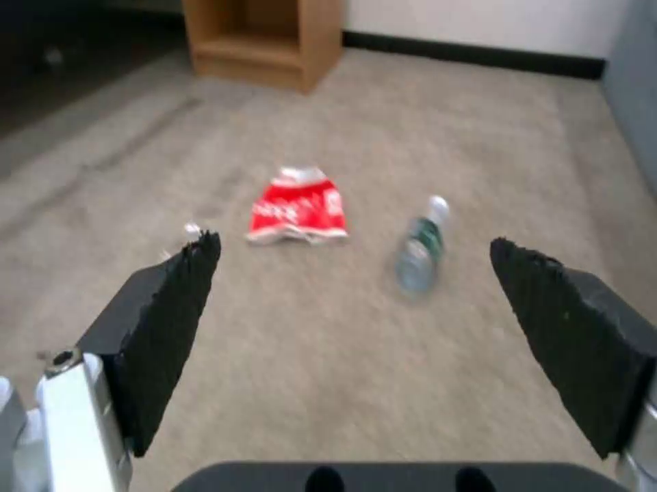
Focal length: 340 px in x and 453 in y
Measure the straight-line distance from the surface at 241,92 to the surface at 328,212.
About 57.5 centimeters.
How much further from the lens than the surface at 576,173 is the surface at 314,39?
My estimate is 26.9 centimeters.
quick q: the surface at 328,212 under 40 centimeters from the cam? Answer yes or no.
no
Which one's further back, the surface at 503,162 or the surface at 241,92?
Farther: the surface at 241,92
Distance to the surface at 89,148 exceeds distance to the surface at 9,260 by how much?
The surface at 89,148 is farther by 23.7 centimeters.
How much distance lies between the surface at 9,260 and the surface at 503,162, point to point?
approx 92.4 centimeters
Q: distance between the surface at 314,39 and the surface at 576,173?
Approximately 70.8 centimeters.
